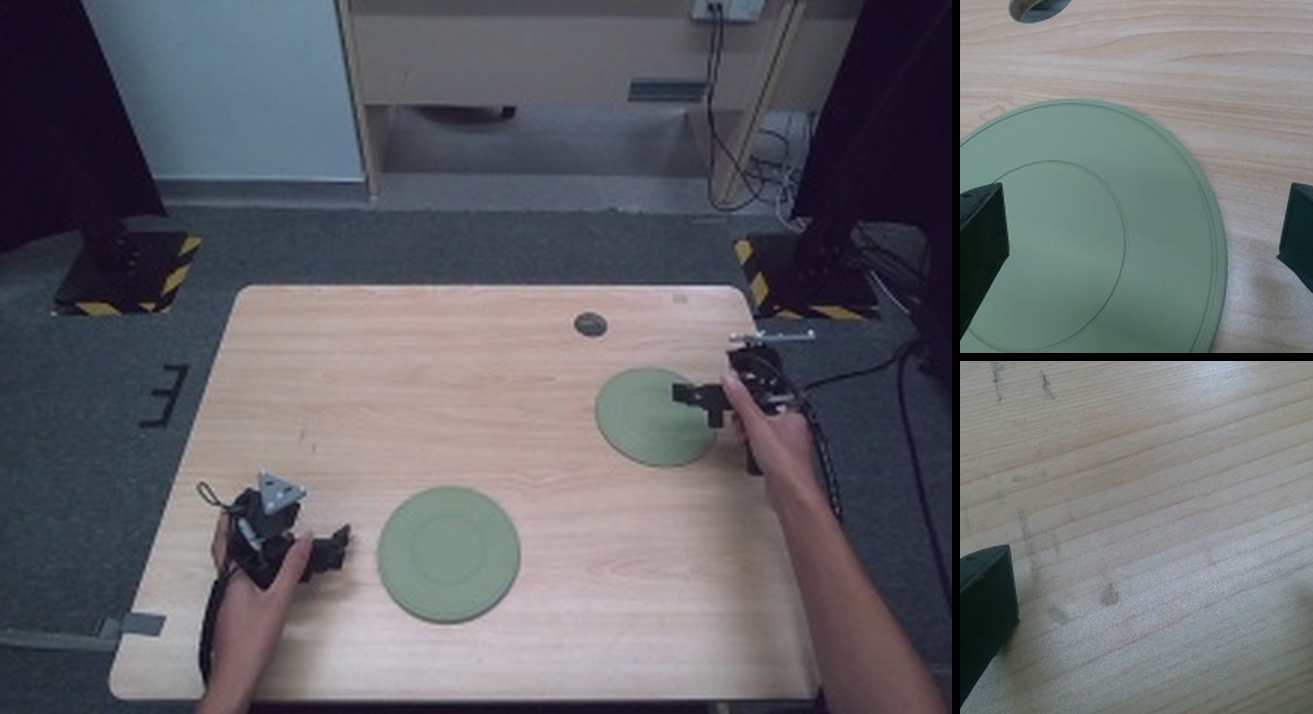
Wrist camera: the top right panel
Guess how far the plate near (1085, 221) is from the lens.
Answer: The plate near (1085, 221) sits about 13.9 cm away.
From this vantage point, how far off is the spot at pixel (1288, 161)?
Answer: Around 14.3 cm.
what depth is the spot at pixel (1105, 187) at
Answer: 14.5 cm or so.
